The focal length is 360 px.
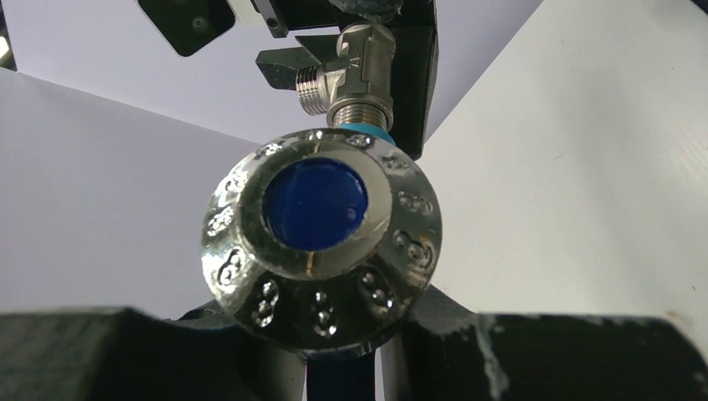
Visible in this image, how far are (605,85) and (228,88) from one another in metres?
0.73

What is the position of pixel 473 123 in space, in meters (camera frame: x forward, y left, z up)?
(0.744, -0.236, 0.168)

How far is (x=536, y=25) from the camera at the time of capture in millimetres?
637

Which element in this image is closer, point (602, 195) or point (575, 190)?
point (602, 195)

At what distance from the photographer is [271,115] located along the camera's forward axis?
35.30 inches

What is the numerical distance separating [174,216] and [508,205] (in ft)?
2.17

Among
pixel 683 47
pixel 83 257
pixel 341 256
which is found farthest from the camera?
pixel 83 257

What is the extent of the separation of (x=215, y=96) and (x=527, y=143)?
0.68 metres

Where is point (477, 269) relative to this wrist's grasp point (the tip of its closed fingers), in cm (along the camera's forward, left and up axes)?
(47.9, -21.1, -9.6)

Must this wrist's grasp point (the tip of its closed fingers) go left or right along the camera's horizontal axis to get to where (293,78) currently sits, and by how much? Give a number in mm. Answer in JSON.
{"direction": "left", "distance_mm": 30}

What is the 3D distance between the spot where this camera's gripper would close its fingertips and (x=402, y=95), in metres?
0.07

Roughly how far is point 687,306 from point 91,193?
36.89 inches

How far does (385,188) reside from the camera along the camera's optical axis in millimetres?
69

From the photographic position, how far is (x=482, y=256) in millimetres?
627

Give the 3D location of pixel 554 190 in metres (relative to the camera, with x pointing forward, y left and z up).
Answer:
(0.520, -0.283, 0.021)

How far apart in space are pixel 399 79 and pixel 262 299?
0.420ft

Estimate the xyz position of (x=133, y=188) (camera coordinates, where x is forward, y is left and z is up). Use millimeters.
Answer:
(757, 476, 34)

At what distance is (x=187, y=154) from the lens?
33.68 inches

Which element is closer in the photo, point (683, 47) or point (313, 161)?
point (313, 161)

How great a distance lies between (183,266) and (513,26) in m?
0.81

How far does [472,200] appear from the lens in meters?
0.69

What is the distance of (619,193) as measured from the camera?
1.421 feet

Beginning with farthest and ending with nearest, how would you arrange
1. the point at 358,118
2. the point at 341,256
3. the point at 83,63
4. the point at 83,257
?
the point at 83,63 → the point at 83,257 → the point at 358,118 → the point at 341,256

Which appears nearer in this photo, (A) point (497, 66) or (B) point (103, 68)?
(A) point (497, 66)

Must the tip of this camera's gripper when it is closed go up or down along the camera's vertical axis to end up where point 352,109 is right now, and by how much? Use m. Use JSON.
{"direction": "up", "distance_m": 0.052}

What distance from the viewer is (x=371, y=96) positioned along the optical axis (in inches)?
5.48

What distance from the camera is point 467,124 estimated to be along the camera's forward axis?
0.76m
